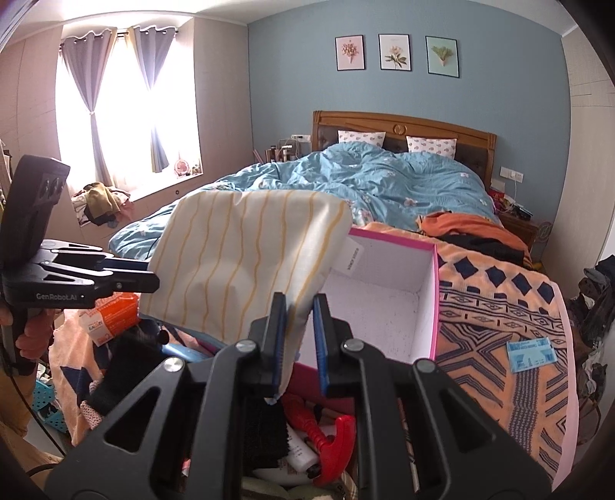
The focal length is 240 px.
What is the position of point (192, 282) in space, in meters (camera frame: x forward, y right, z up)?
(0.168, -0.081, -0.031)

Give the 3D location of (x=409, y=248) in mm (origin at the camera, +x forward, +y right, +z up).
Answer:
(334, 170, -11)

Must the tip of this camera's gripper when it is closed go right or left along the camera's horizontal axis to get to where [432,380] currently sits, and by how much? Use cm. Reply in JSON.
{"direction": "right", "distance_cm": 4.3}

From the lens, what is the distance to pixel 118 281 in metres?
0.177

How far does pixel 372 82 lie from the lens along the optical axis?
175.4 cm

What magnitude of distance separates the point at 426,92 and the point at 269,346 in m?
2.260

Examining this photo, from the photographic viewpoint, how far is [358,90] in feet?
6.132

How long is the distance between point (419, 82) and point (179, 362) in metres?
2.303

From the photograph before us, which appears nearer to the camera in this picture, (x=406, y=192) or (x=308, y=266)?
(x=308, y=266)

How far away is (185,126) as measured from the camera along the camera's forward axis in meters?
2.138

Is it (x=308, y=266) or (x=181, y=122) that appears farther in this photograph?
(x=181, y=122)

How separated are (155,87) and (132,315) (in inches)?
98.57

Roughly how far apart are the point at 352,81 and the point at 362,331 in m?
2.297

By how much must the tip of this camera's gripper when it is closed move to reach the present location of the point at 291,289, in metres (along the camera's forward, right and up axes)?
(0.002, -0.005, 0.010)

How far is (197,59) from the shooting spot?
70.03 inches

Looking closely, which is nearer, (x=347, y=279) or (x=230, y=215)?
(x=230, y=215)

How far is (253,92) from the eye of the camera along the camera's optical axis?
98.20 inches

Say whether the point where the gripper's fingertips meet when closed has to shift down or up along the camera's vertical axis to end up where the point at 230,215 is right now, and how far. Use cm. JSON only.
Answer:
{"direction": "up", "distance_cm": 5.6}

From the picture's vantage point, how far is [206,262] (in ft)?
0.561

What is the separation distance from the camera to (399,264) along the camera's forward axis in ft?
1.170

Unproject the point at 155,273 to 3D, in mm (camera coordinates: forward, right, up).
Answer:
(182, -127, -28)

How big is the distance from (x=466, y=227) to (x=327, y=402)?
74.3 centimetres

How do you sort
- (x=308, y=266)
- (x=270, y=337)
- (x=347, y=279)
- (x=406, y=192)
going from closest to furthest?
1. (x=270, y=337)
2. (x=308, y=266)
3. (x=347, y=279)
4. (x=406, y=192)

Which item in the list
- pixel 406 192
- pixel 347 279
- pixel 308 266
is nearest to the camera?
pixel 308 266

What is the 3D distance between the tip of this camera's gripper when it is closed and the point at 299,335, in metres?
0.016

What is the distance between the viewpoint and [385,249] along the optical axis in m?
0.356

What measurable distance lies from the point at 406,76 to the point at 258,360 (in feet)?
7.590
